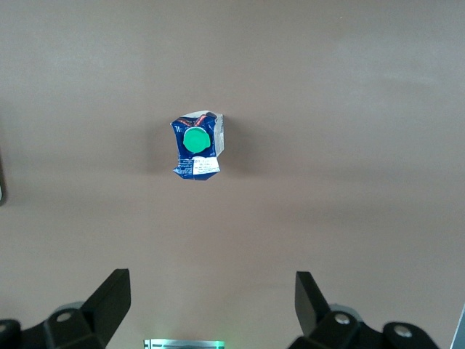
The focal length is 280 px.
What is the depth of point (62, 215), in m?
0.59
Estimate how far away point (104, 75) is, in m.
0.52
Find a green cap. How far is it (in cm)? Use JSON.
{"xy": [196, 141], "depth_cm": 36.4}
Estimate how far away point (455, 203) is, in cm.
60.3
